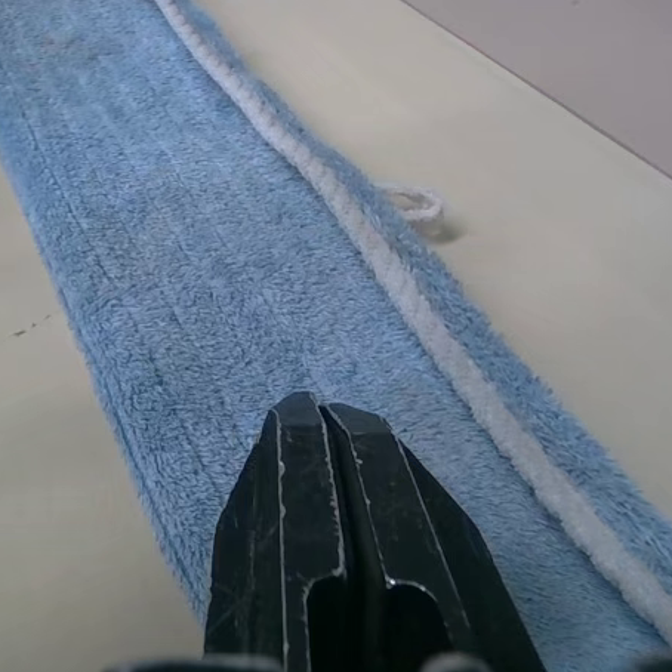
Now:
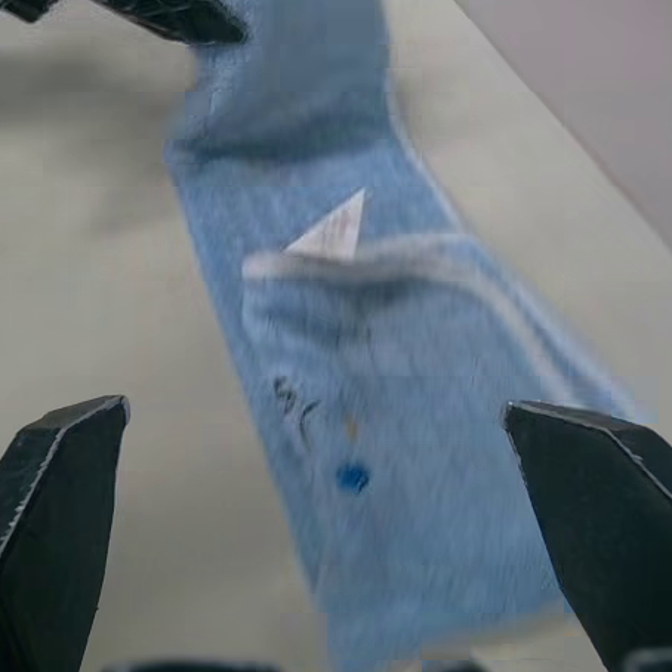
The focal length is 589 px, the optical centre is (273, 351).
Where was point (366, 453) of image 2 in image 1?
hidden
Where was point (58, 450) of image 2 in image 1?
on the gripper
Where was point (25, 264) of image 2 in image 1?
out of view
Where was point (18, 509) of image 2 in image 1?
on the gripper
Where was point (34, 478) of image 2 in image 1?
on the gripper
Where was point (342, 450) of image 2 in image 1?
hidden
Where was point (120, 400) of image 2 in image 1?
on the gripper
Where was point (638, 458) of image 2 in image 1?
on the gripper
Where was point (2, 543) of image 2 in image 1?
on the gripper
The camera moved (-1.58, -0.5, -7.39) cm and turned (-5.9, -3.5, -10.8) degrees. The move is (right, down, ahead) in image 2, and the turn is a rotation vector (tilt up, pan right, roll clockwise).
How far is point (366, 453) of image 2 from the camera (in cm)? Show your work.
Match in image 1: hidden, so can't triangulate
Depth ≈ 21.1 cm
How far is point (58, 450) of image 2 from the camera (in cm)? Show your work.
Match in image 1: it moves with the camera, so can't triangulate
Depth ≈ 7.2 cm
